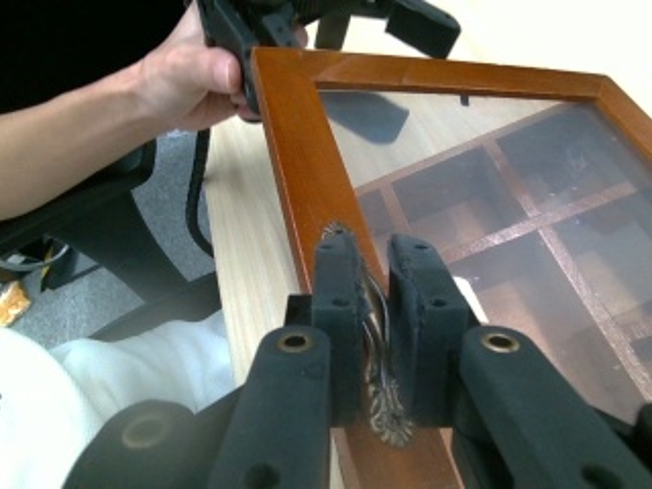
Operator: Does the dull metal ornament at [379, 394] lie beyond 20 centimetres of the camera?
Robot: no
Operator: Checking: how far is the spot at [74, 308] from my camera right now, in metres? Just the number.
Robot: 1.473
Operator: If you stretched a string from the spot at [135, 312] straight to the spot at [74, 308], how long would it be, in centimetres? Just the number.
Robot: 110.8
